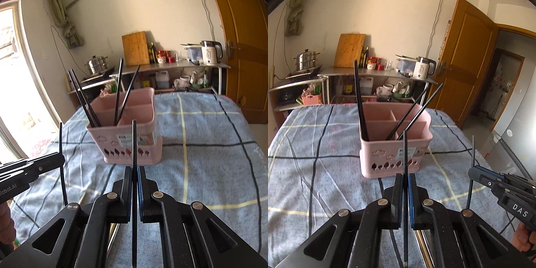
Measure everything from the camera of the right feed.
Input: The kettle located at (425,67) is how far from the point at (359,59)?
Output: about 75.3 cm
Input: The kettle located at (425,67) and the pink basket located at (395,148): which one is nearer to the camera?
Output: the pink basket
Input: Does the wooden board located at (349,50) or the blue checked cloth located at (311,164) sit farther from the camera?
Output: the wooden board
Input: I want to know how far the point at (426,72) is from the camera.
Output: about 116.8 cm
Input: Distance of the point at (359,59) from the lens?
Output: about 122.8 cm
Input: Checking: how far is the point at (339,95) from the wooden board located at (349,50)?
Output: about 56.4 cm
